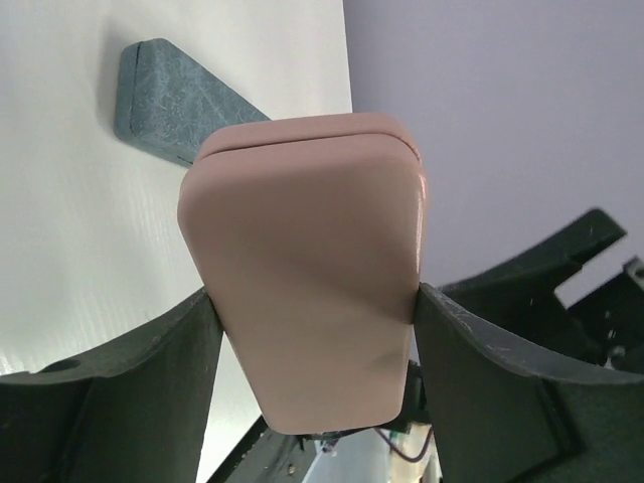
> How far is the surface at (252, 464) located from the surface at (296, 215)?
36.9 cm.
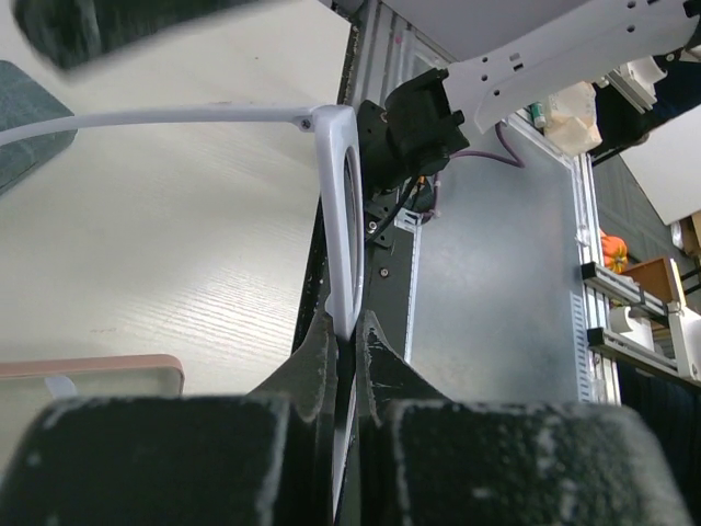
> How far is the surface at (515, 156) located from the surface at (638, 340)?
40.5 cm.
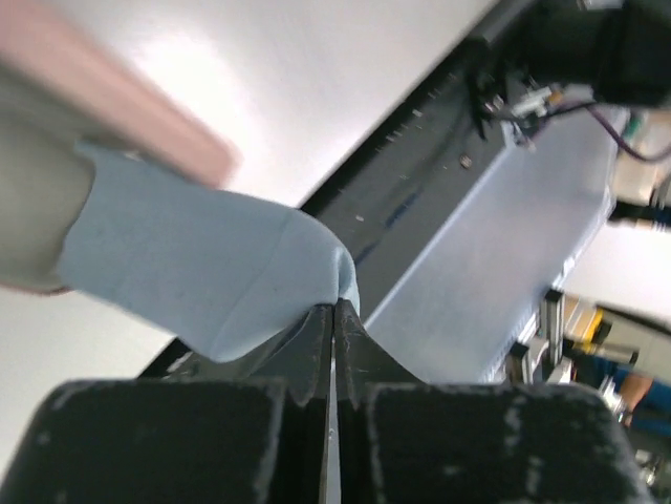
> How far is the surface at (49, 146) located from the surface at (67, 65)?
8.7 cm.
